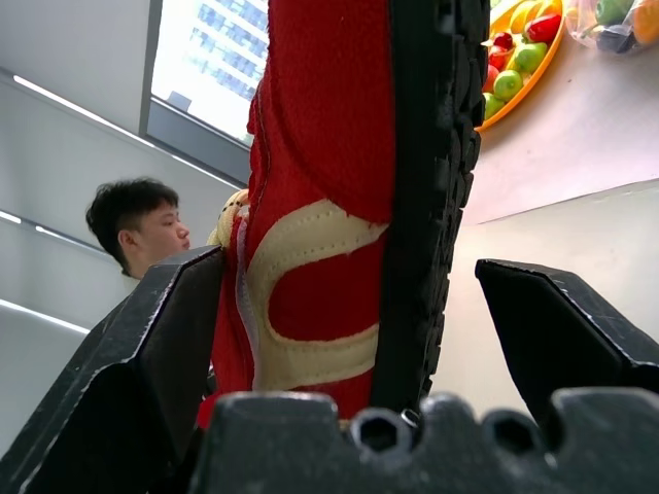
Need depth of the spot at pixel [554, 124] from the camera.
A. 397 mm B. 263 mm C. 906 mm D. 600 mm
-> A. 397 mm
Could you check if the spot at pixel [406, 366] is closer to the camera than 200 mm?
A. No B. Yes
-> B. Yes
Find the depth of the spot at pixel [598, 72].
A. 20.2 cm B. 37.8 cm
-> B. 37.8 cm
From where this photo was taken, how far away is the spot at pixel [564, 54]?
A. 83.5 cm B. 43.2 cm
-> B. 43.2 cm
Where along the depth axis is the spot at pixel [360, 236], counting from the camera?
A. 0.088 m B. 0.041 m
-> A. 0.088 m
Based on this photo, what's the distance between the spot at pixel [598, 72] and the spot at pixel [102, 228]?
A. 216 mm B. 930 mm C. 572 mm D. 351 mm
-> B. 930 mm
